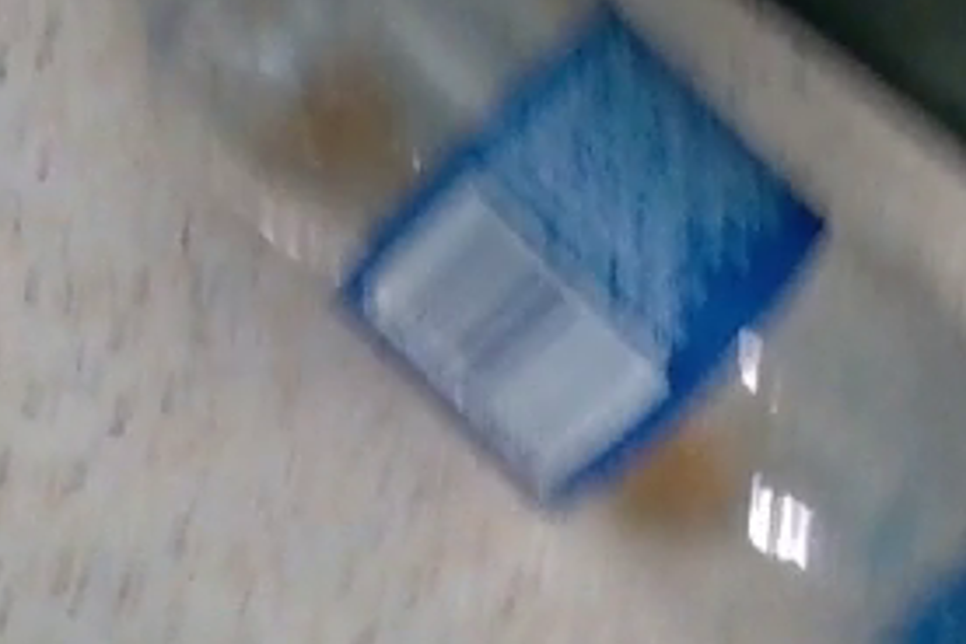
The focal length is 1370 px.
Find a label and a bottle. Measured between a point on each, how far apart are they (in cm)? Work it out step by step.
Label: pixel (572, 278), depth ≈ 16.9 cm
Bottle: pixel (701, 365), depth ≈ 16.8 cm
Difference in the image plane ≈ 1.9 cm
Depth difference = 16.9 − 16.8 = 0.1 cm
Straight-line distance = √(difference in the image plane² + depth difference²) = √(1.9² + 0.1²) = 1.9 cm
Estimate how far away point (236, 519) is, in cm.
19.9
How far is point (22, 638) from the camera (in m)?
0.188
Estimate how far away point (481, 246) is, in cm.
17.2
